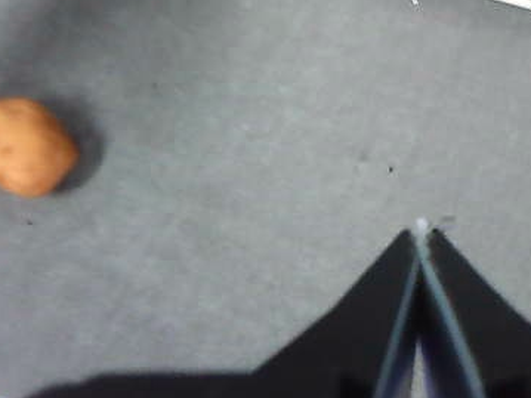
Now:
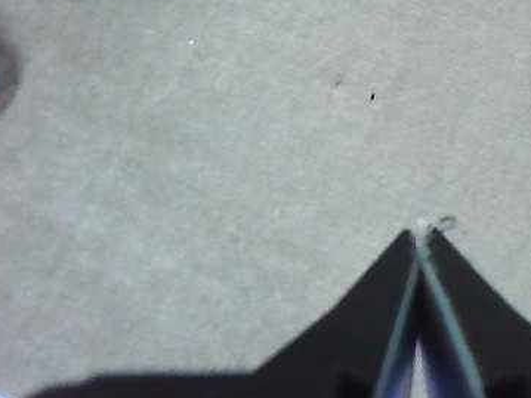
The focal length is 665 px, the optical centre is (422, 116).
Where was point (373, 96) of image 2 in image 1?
[392, 169]
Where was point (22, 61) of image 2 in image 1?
[107, 142]
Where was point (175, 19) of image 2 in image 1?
[234, 110]
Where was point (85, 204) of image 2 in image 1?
[146, 258]
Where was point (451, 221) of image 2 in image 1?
hidden
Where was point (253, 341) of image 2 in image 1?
hidden
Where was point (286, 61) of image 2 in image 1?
[321, 141]
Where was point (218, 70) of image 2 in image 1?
[265, 148]
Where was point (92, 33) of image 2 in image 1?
[166, 120]
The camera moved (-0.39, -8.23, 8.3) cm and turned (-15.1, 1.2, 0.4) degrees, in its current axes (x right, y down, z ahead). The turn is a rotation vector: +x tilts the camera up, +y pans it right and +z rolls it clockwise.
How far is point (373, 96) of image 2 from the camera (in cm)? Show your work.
Same point in image 1: (392, 169)
Lens distortion: small
Without the rotation = (392, 169) rotated by (15.1, -1.2, -0.4) degrees = (377, -8)
Disparity in y = -8 - 96 = -104 px
Pixels from centre = -8 - 116 = -124 px
Depth = (focal length * move down - pixels from centre * move ahead) / disparity = (665 * (-8.23) - (-124) * 8.3) / (-104) = (-5472.95 - (-1029.2)) / (-104) = -4443.75 / (-104) = 42.7 cm
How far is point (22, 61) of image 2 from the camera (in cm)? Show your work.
Same point in image 1: (107, 142)
Lens distortion: small
Without the rotation = (107, 142) rotated by (15.1, -1.2, -0.4) degrees = (81, -34)
Disparity in y = -34 - 61 = -95 px
Pixels from centre = -34 - 116 = -150 px
Depth = (focal length * move down - pixels from centre * move ahead) / disparity = (665 * (-8.23) - (-150) * 8.3) / (-95) = (-5472.95 - (-1245)) / (-95) = -4227.95 / (-95) = 44.5 cm
